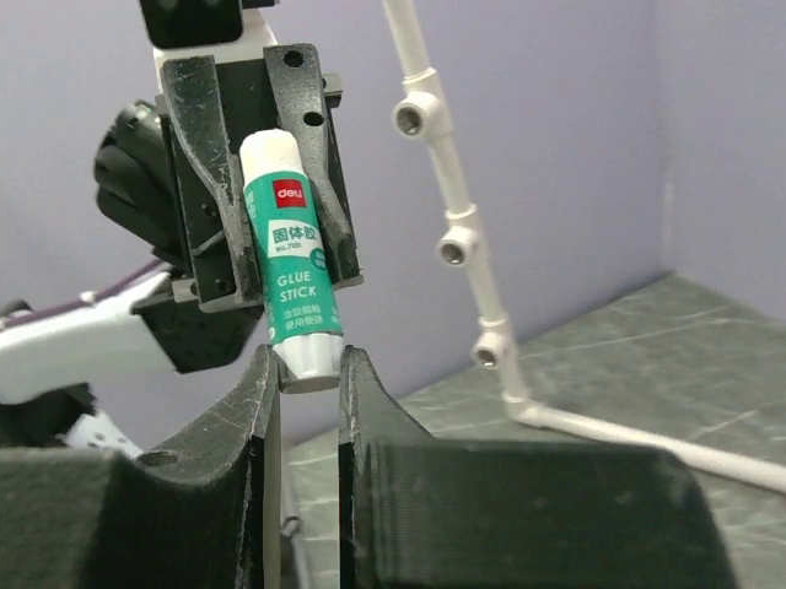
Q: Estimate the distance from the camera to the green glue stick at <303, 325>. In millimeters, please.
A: 136mm.
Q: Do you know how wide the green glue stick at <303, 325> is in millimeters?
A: 17mm.
